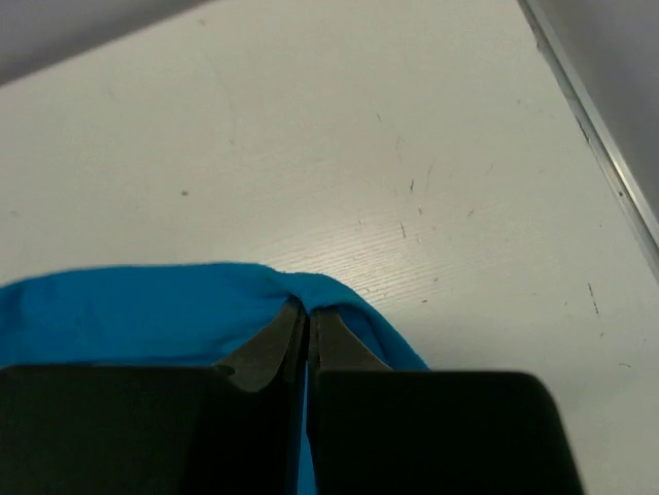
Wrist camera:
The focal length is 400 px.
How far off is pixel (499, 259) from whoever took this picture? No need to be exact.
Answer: Roughly 36 centimeters.
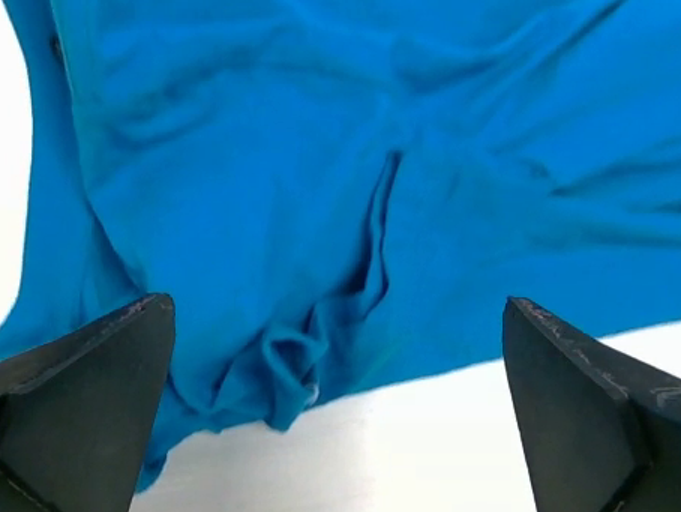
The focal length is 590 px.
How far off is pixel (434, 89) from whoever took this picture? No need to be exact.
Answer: Roughly 26 centimeters.
